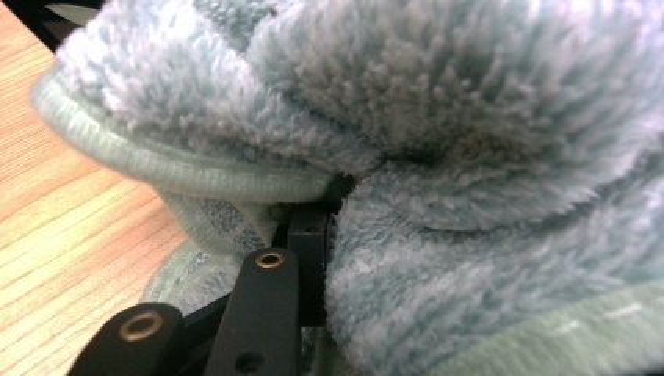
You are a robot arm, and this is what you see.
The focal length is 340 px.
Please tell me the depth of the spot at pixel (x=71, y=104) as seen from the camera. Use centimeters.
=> 7.2 centimeters
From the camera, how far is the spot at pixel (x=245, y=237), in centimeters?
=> 9.9 centimeters
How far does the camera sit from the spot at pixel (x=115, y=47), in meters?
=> 0.070 meters
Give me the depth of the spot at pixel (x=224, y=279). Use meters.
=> 0.094 meters
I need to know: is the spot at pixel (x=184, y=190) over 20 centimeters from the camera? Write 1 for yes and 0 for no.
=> 0
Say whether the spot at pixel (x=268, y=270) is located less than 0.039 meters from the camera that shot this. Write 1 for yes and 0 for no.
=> 0
